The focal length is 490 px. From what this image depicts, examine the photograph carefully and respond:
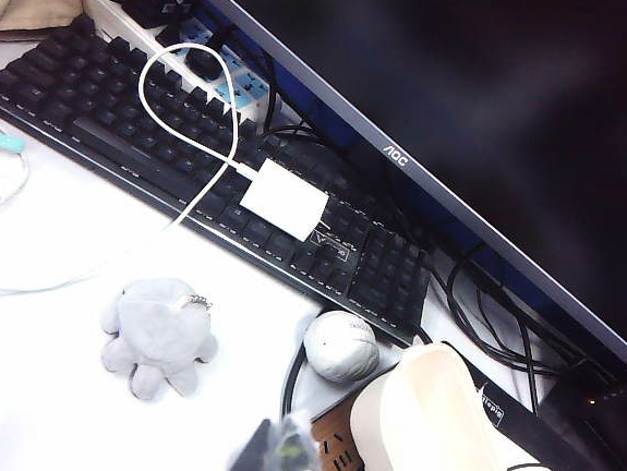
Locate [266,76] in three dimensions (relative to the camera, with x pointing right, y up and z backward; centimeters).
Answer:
(-5.6, 19.0, -59.4)

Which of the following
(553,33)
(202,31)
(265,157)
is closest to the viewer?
(553,33)

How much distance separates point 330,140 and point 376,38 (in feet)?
0.709

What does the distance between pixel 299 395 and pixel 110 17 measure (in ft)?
1.326

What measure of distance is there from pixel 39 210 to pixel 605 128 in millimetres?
424

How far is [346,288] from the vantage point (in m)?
0.459

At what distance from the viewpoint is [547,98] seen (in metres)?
0.353

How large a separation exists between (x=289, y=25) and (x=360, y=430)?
0.324m

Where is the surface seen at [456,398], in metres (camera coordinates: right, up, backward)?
(0.111, -0.126, -0.385)

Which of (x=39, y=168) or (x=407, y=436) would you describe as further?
(x=39, y=168)

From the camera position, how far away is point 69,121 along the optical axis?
1.373 ft

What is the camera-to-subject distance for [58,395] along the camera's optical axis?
0.327 m

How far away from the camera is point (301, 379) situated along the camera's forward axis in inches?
16.66

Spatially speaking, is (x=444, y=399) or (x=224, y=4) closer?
(x=444, y=399)

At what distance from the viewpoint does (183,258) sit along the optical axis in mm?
433

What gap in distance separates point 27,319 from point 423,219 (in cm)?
43.9

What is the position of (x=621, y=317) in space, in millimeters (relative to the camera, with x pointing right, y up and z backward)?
(266, -71, -427)

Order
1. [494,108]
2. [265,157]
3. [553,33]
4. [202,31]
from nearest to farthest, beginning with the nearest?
[553,33], [494,108], [265,157], [202,31]

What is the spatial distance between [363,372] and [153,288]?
18.6cm

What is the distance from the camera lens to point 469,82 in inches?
14.72

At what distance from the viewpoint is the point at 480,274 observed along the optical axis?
62.1 centimetres

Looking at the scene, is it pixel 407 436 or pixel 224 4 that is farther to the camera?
pixel 224 4

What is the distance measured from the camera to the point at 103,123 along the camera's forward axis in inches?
16.79
